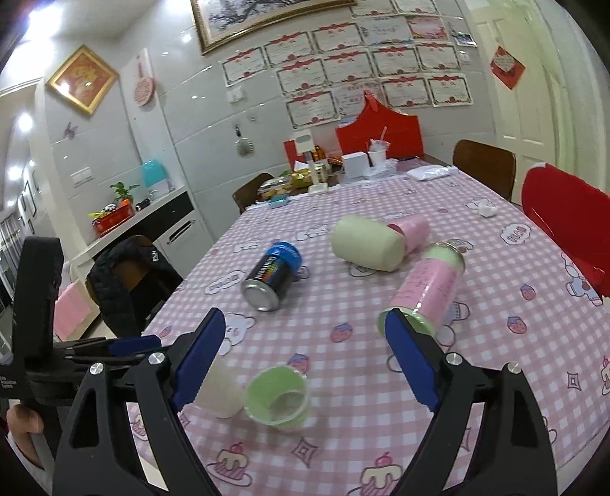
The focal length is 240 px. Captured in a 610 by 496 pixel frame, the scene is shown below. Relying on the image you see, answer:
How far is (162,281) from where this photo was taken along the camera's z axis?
1.032m

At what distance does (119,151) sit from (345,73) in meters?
1.574

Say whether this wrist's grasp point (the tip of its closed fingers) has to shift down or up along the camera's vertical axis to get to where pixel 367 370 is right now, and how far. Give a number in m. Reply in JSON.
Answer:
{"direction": "down", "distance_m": 0.095}

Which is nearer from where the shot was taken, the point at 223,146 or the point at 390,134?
the point at 390,134

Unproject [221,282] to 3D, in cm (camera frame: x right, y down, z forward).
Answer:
(-17.3, 7.0, 47.0)

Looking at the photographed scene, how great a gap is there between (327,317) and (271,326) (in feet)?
0.268

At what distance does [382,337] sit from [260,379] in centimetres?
14.7

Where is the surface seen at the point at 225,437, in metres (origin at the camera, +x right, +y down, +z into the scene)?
(-0.084, 0.203, 0.182)

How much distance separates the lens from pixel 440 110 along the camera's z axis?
98.9 centimetres

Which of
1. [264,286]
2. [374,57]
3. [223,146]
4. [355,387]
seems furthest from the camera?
[223,146]

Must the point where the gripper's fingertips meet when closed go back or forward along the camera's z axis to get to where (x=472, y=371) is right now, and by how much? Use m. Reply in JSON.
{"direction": "back", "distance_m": 0.068}

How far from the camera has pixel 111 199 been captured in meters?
1.117

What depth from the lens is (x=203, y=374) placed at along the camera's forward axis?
86 mm

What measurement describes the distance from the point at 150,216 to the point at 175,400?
55.77 inches

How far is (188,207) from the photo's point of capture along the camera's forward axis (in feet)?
4.884

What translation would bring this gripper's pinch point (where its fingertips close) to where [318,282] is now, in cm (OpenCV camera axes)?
(2.4, 1.9, 25.5)

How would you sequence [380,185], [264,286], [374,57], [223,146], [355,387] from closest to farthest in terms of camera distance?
[355,387] < [264,286] < [380,185] < [374,57] < [223,146]

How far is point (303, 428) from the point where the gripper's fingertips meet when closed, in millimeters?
150

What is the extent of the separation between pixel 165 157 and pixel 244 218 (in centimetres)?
109.7

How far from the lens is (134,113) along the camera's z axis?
1196 millimetres

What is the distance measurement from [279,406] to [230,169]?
1425mm

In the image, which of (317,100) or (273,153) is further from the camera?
(273,153)

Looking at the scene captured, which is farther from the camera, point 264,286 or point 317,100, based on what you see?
point 317,100

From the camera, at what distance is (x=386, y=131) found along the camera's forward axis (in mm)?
949

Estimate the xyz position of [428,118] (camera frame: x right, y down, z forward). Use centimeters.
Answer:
(69.7, -72.6, 103.3)

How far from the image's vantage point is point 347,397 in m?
0.202

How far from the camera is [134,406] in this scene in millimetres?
223
